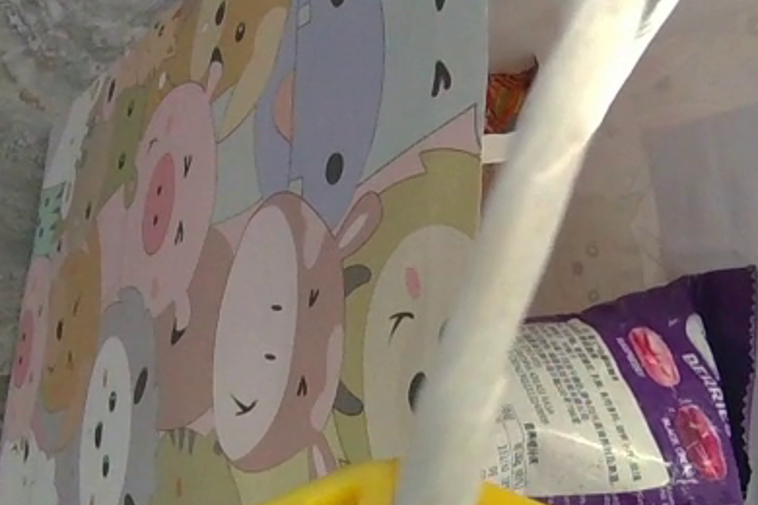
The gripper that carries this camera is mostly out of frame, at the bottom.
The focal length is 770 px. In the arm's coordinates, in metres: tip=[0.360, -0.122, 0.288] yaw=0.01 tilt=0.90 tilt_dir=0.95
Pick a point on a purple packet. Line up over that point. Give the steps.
Purple packet: at (630, 406)
Going straight down, the gripper lands at: (19, 433)
Error right in the picture: about 0.095 m
Error up in the picture: about 0.010 m
Picture right, in the arm's axes = (cos(yaw), sin(yaw)) = (cos(0.01), sin(0.01)) = (1.000, 0.010)
Picture up, in the arm's axes = (-sin(yaw), cos(yaw)) = (-0.010, 1.000)
Move = error right * picture right + error up * picture up = 0.095 * (1.000, 0.010) + 0.010 * (-0.010, 1.000) = (0.095, 0.011) m
Goal = tip + move = (0.360, -0.122) + (0.095, 0.011) = (0.455, -0.111) m
Distance to move = sqrt(0.095^2 + 0.011^2) = 0.096 m
Lined up before the move (within 0.02 m)? 0.096 >= 0.02, so no
